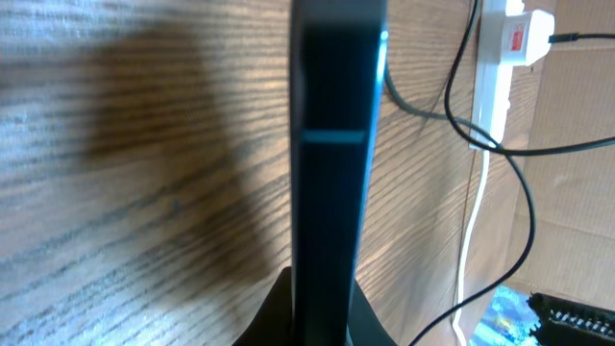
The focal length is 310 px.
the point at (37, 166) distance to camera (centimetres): 9
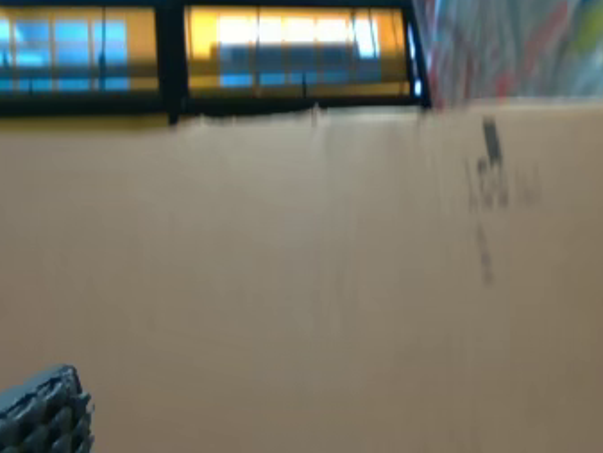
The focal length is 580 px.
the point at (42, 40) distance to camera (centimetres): 312
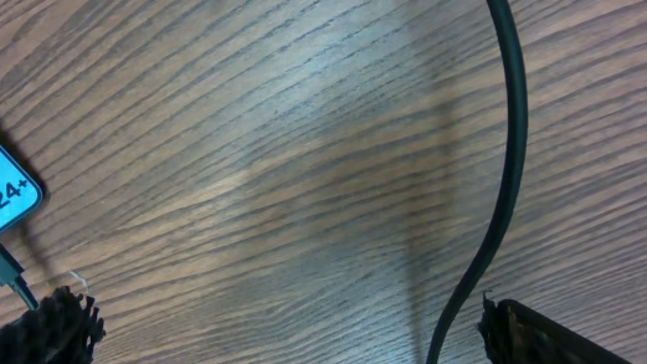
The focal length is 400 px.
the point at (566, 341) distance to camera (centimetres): 8
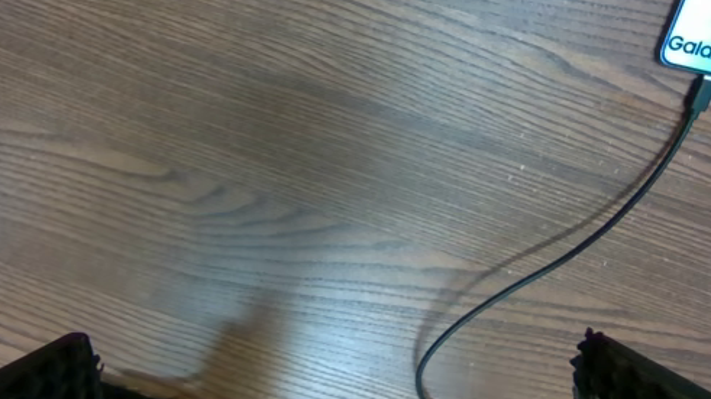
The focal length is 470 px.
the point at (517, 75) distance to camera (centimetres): 33
